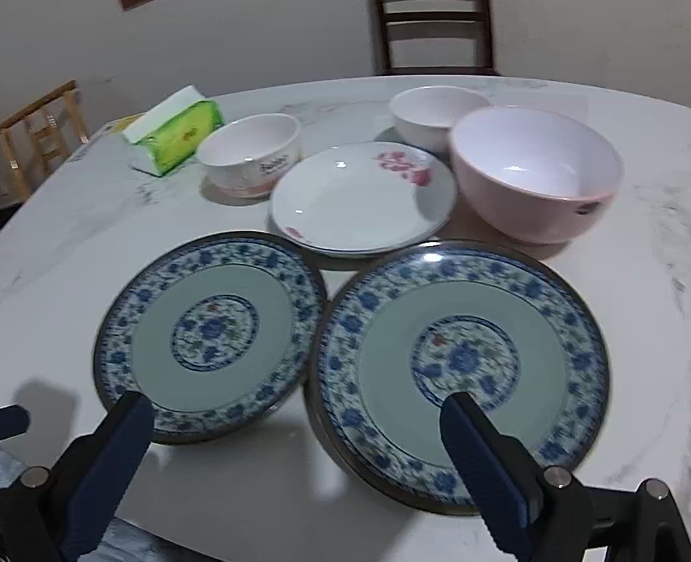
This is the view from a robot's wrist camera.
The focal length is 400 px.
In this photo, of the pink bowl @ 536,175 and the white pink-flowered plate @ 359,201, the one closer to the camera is the pink bowl.
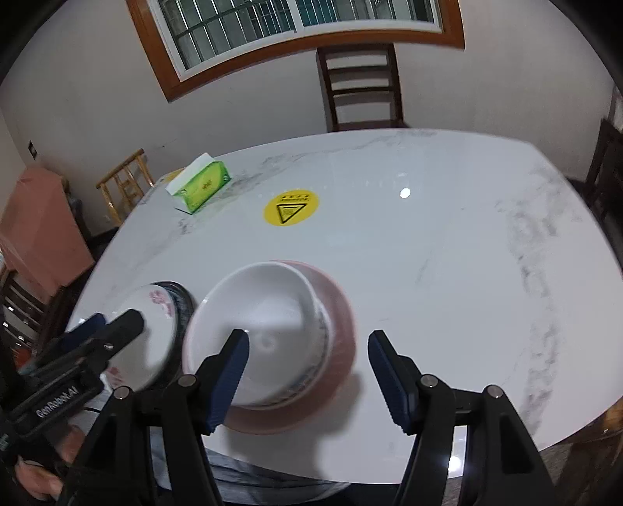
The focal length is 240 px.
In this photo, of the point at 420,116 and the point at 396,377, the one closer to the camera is the point at 396,377.
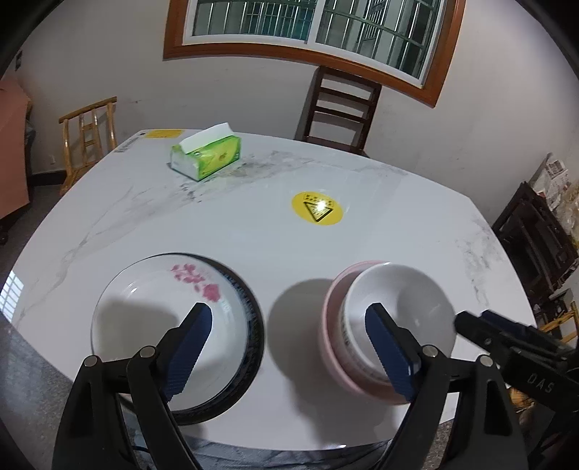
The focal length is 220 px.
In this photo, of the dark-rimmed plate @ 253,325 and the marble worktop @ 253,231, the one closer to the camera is the dark-rimmed plate.
